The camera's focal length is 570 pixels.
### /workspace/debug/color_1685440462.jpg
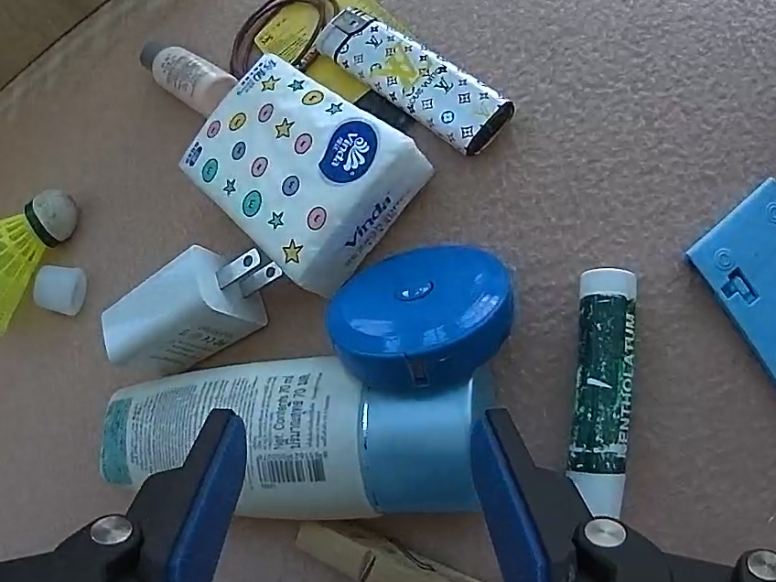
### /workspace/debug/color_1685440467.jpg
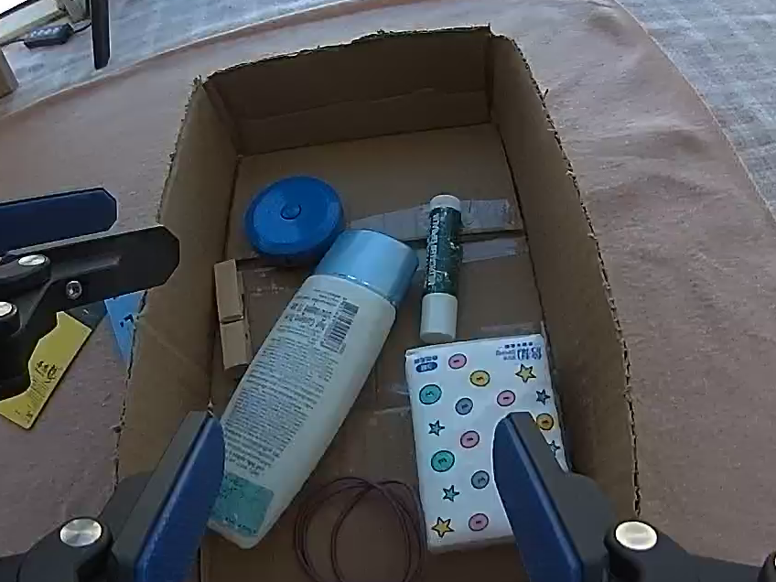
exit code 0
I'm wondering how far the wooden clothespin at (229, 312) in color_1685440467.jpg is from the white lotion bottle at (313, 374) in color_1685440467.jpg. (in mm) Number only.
61
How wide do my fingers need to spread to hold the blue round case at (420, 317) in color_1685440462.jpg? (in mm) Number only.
44
